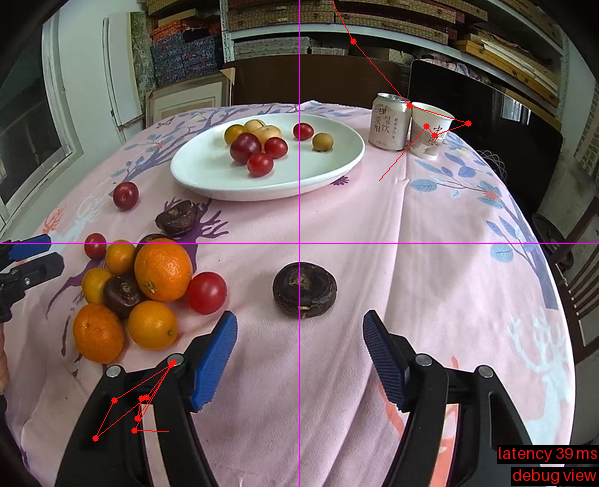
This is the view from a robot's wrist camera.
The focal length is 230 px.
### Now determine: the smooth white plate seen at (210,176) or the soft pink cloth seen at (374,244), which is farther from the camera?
smooth white plate

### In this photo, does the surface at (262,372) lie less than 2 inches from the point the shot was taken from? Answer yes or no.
no

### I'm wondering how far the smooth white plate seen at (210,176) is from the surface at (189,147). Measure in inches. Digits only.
3.2

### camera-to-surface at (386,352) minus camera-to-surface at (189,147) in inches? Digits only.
-8.0

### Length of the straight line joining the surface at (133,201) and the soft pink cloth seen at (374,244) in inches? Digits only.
11.6

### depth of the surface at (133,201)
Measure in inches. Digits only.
9.4

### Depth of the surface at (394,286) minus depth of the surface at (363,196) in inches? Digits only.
-2.9

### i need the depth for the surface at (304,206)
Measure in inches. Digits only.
9.0

